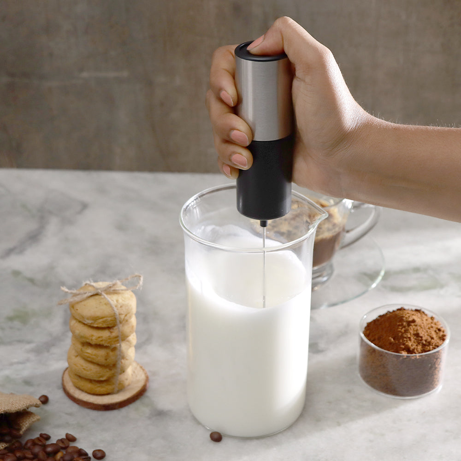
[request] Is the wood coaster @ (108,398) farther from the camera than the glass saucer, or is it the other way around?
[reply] Given the wood coaster @ (108,398) and the glass saucer, the farther one from the lens is the glass saucer.
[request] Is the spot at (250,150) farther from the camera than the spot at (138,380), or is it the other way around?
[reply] Given the spot at (250,150) and the spot at (138,380), the farther one from the lens is the spot at (138,380).
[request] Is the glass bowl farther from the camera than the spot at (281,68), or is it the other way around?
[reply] Given the glass bowl and the spot at (281,68), the farther one from the lens is the glass bowl.
